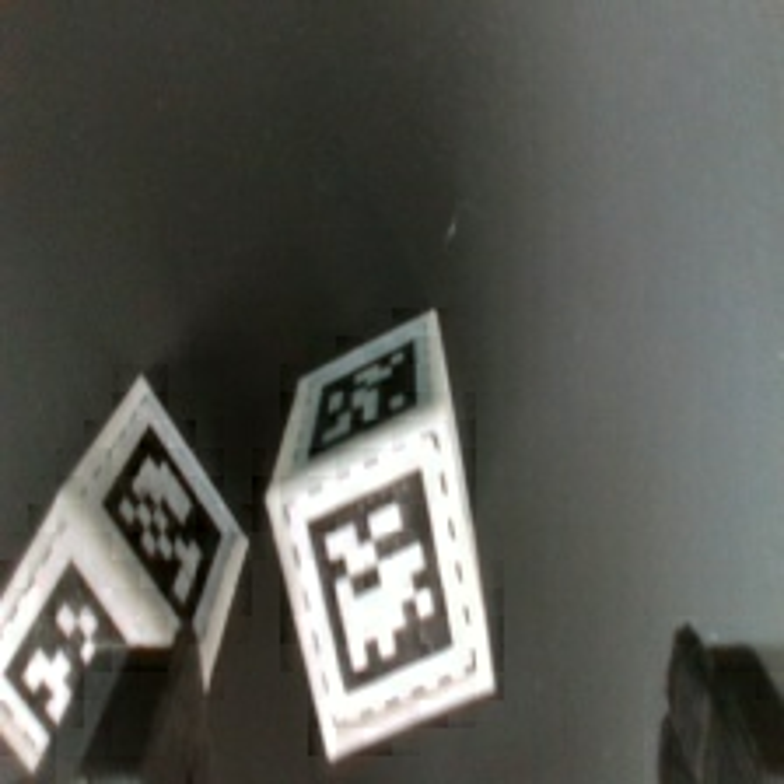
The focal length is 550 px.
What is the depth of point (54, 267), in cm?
11.4
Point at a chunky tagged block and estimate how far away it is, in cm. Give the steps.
Pixel: (369, 502)
Opposite edges: (283, 552), (469, 521)
Size in pixels = √((469 - 283)² + (552 - 521)²) = 189 px
Real size ≈ 3.1 cm
Distance = focal length · real size / size in pixels = 550 · 3.1 / 189 = 9.0 cm
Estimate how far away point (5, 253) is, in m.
0.114
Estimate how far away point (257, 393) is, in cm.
11.9
